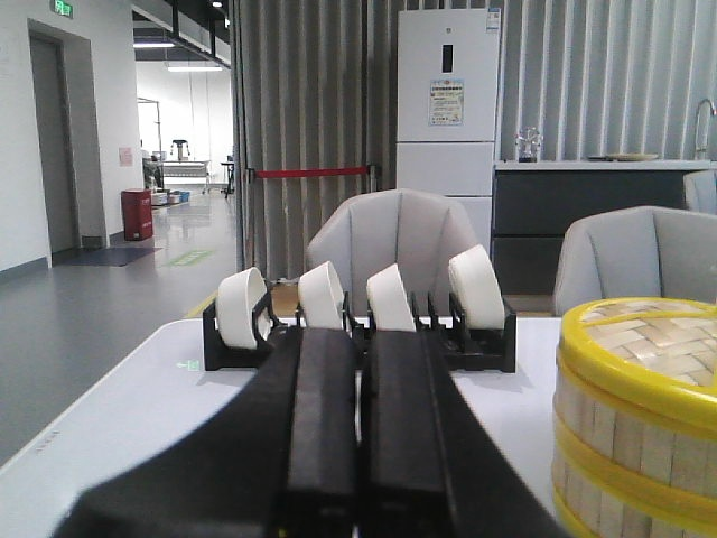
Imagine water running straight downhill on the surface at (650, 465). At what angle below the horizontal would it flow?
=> 88°.
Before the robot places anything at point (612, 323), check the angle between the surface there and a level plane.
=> 18°.
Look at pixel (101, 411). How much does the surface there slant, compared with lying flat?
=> 0°.
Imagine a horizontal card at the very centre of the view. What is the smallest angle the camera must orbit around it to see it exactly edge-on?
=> 13°.
